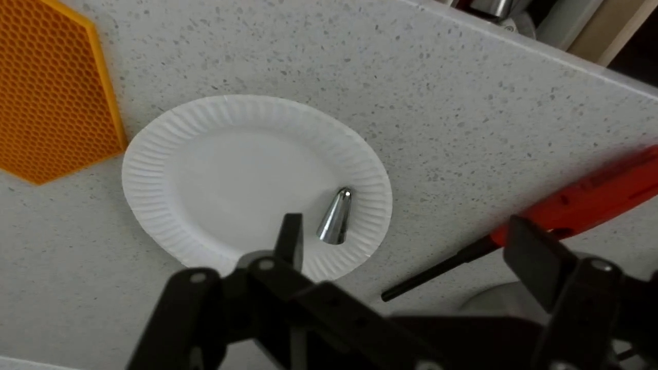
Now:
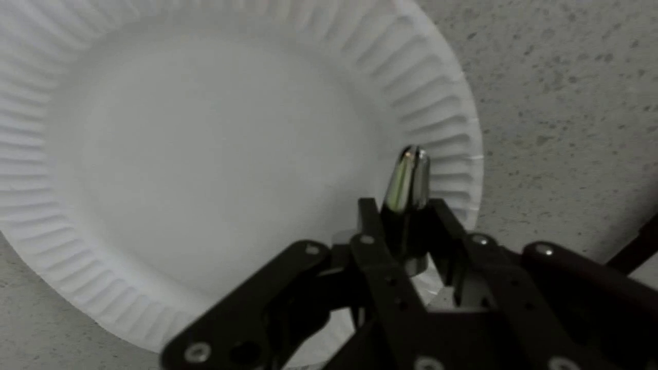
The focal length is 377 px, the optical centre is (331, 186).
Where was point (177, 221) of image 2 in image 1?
[218, 191]
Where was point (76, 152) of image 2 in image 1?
[178, 148]
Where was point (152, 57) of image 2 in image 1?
[240, 120]
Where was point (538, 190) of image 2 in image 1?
[415, 221]
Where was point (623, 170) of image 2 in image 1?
[457, 222]
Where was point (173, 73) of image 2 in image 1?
[247, 127]
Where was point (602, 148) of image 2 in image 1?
[449, 210]
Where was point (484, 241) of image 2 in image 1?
on the gripper
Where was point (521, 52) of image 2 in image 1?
[421, 161]
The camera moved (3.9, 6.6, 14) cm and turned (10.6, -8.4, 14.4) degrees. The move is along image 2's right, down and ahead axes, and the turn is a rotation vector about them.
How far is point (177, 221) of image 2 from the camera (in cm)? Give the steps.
Same point in image 1: (218, 191)
Lens distortion: small
With the camera's turn undone = (218, 191) rotated by (-10.6, 8.4, -14.4) degrees = (287, 281)
Disparity in x = 287 - 177 = 110 px
Pixels from centre = 287 - 331 = -44 px
Depth = (focal length * move right - pixels from centre * move ahead) / disparity = (377 * 3.9 - (-44) * 14) / 110 = (1470.3 - (-616)) / 110 = 2086.3 / 110 = 19.0 cm
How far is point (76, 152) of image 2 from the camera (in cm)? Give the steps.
Same point in image 1: (178, 148)
Lens distortion: small
With the camera's turn undone = (178, 148) rotated by (-10.6, 8.4, -14.4) degrees = (242, 248)
Disparity in x = 242 - 76 = 166 px
Pixels from centre = 242 - 331 = -89 px
Depth = (focal length * move right - pixels from centre * move ahead) / disparity = (377 * 3.9 - (-89) * 14) / 166 = (1470.3 - (-1246)) / 166 = 2716.3 / 166 = 16.4 cm
